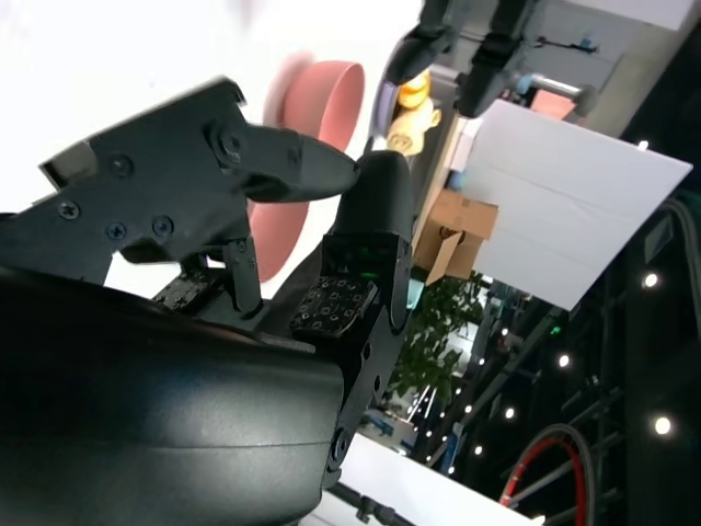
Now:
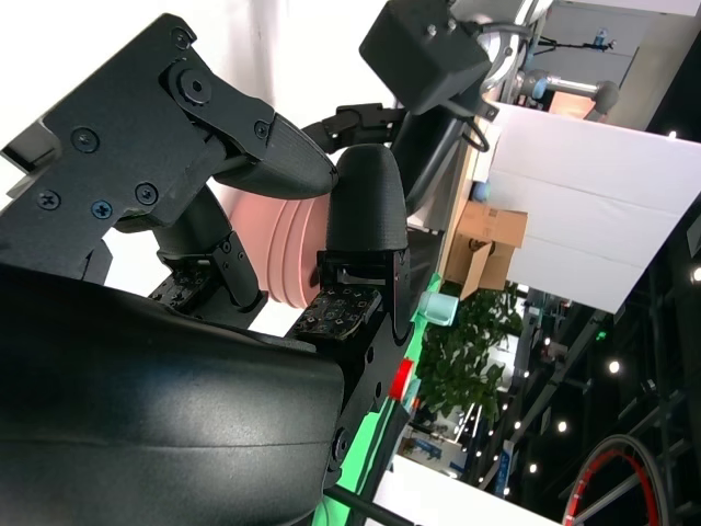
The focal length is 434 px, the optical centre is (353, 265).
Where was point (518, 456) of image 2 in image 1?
[466, 438]
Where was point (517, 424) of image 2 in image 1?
[468, 408]
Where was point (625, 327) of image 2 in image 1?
[578, 324]
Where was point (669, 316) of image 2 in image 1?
[619, 317]
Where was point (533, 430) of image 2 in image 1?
[483, 414]
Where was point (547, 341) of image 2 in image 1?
[504, 331]
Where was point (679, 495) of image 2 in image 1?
[607, 482]
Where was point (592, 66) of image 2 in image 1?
[576, 68]
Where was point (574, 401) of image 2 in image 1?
[523, 390]
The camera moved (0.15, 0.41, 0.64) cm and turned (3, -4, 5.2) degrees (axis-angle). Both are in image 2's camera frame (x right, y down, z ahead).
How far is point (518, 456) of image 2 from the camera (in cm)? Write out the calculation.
Same point in image 1: (466, 438)
Lens distortion: small
With the camera's turn undone = (466, 438) rotated by (-3, 4, -5.2) degrees = (519, 456)
Parallax in x = 519 − 518 = 1 px, too small to triangulate
Estimated depth ≈ 503.8 cm
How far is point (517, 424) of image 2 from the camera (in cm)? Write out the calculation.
Same point in image 1: (468, 408)
Lens distortion: small
With the camera's turn undone = (468, 408) rotated by (-3, 4, -5.2) degrees = (518, 424)
Parallax in x = 518 − 517 = 1 px, too small to triangulate
Estimated depth ≈ 508.1 cm
